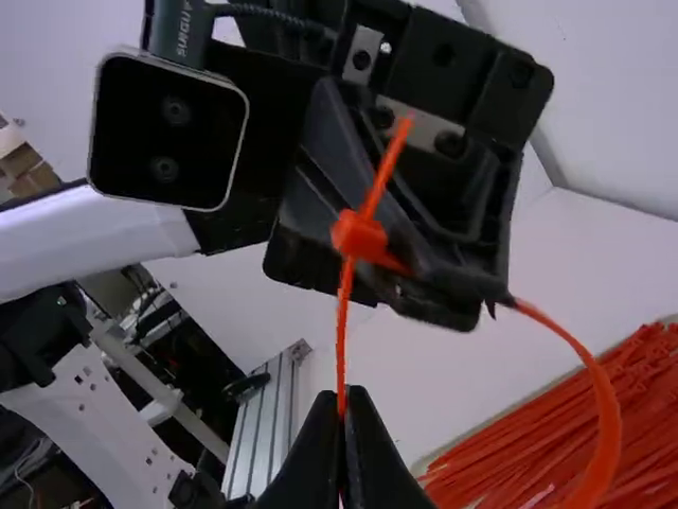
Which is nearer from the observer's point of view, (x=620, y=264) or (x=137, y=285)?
(x=620, y=264)

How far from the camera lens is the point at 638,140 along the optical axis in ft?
1.890

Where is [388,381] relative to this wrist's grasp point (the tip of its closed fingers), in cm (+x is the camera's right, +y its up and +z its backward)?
(7.7, -16.4, -58.3)

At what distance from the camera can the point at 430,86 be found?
0.127 m

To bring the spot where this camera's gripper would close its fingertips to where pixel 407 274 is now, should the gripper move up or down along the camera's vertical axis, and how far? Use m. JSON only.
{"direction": "up", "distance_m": 0.032}

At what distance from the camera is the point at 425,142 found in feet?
0.402

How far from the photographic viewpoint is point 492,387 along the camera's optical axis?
0.538m

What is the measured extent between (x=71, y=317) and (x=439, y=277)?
1.237ft

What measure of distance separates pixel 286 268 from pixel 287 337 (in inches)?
30.99

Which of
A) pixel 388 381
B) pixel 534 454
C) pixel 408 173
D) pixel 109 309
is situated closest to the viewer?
pixel 408 173

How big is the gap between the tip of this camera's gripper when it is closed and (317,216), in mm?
50

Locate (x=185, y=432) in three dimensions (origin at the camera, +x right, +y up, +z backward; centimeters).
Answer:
(-46.0, -51.5, -123.0)

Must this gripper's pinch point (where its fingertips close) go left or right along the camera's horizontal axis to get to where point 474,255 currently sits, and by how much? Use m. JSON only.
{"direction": "right", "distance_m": 0.025}

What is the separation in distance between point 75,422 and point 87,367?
46mm

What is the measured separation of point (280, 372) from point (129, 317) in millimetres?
1347

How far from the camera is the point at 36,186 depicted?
8.513 feet

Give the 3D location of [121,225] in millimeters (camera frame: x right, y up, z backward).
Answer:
(-133, 21, -250)

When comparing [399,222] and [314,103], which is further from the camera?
[314,103]

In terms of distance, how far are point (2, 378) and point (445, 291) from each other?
360 mm

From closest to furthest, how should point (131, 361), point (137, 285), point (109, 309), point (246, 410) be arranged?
point (246, 410), point (131, 361), point (109, 309), point (137, 285)

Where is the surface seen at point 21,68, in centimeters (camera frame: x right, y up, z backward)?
(-54.7, 32.7, -70.6)

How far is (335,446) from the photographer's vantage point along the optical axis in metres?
0.067

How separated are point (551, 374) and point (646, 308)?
13.7cm

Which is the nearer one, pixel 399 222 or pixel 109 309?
pixel 399 222

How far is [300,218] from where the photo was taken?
12.3 centimetres

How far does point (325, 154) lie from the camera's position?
10.9cm

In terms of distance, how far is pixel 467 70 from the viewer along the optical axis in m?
0.125
